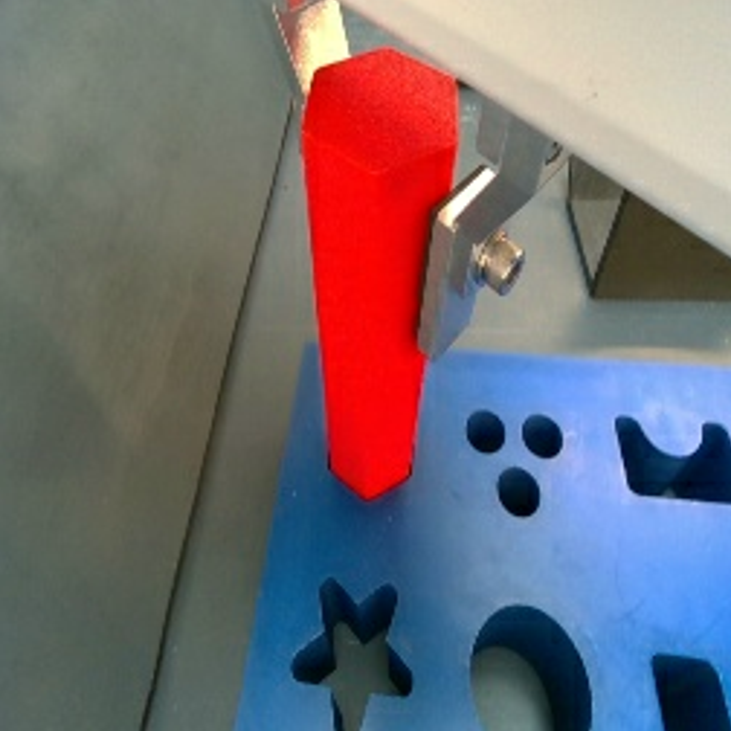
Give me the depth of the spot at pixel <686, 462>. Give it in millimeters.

210 millimeters

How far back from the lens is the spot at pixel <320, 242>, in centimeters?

13.4 centimeters

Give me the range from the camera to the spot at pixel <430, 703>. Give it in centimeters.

16.3 centimeters

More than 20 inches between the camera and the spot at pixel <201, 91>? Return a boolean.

False

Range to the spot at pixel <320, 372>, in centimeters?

23.7 centimeters

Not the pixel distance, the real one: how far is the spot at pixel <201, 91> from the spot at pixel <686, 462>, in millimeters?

368 millimeters

